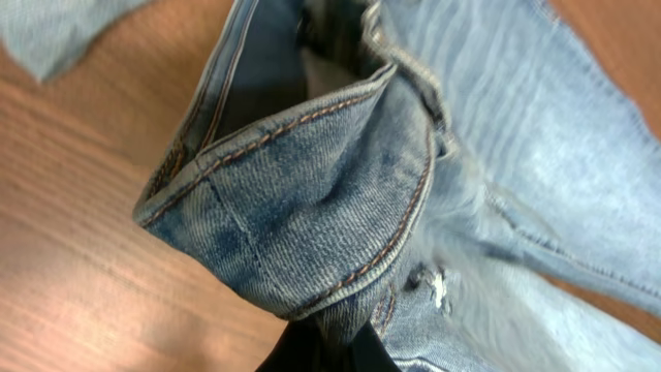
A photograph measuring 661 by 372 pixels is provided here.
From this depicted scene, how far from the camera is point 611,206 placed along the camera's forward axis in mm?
376

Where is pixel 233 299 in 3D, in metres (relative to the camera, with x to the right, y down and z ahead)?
(-0.085, 0.097, 0.290)

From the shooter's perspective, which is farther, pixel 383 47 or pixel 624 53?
pixel 624 53

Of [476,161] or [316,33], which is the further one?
[476,161]

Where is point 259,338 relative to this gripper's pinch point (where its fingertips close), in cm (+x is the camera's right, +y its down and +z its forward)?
(-6.4, 10.3, 20.7)

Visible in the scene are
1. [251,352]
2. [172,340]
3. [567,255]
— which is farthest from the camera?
[567,255]

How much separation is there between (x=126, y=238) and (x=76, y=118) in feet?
0.306

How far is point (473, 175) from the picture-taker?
0.301 m

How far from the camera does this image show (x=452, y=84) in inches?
11.80

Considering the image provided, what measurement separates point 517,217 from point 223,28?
1.013 feet

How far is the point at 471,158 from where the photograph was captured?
0.307 m

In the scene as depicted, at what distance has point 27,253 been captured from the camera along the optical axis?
0.785 feet

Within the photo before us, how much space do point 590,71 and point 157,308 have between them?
477 mm

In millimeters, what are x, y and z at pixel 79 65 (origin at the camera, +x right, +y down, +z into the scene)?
(-175, -84, 230)

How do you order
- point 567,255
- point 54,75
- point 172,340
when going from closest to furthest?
point 54,75, point 172,340, point 567,255

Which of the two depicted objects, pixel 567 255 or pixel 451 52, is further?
pixel 567 255

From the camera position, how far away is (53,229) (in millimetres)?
241

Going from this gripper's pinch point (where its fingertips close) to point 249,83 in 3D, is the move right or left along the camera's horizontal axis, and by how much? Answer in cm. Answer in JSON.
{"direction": "left", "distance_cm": 6.0}

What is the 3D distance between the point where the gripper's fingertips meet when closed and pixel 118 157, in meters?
0.225

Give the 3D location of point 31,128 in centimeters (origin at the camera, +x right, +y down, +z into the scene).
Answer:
(-20.6, -4.0, 22.8)

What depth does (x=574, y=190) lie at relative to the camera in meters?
0.355

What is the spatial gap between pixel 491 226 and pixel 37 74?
0.378 metres

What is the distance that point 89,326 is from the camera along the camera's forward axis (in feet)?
0.850

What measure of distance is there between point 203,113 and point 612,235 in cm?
44.9

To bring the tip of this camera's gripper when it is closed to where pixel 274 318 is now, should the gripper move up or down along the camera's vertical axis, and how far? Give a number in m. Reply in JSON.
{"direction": "down", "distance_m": 0.086}

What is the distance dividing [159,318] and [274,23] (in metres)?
0.254

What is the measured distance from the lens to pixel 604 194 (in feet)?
1.218
